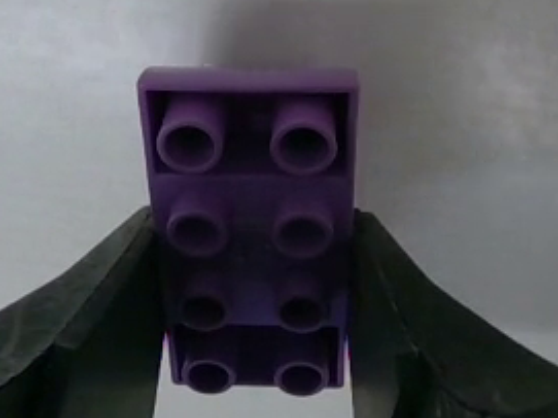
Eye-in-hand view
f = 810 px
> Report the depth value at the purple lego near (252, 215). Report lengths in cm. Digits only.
12.7
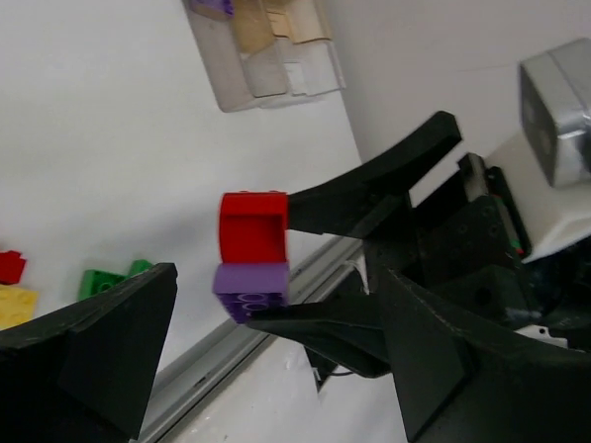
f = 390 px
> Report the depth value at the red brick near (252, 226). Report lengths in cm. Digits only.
18.3
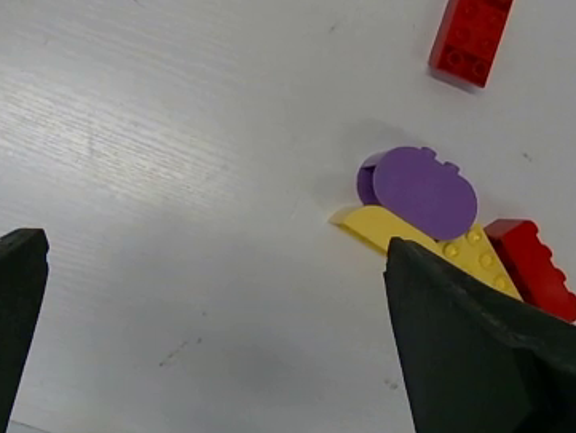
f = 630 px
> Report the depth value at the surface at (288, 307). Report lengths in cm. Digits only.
36.7
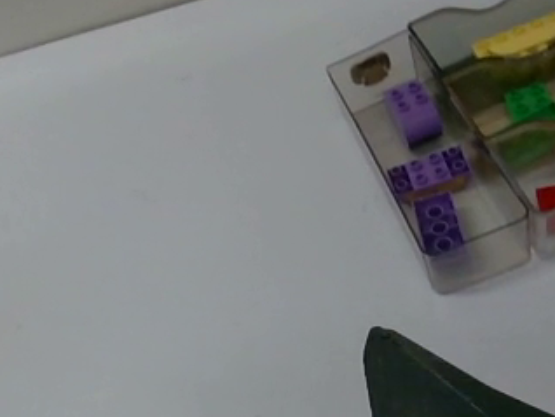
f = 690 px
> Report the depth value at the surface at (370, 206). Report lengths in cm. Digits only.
61.5
